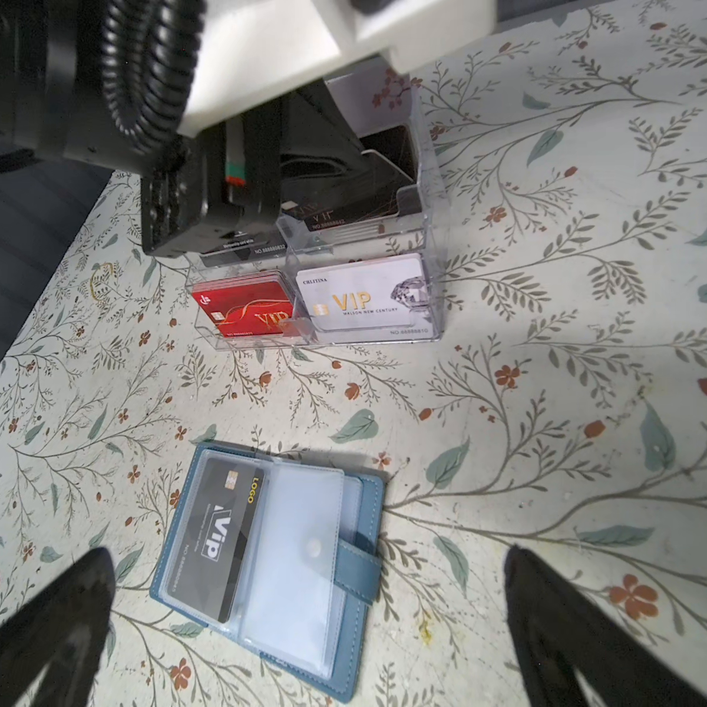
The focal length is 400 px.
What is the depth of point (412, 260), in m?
0.235
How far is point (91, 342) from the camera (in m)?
0.465
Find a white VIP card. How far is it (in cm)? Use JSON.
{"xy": [373, 293], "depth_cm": 25.9}
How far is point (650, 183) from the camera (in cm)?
23.7
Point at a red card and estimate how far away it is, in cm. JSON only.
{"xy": [247, 310], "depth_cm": 31.3}
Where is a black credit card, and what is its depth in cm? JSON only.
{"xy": [223, 504], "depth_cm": 27.2}
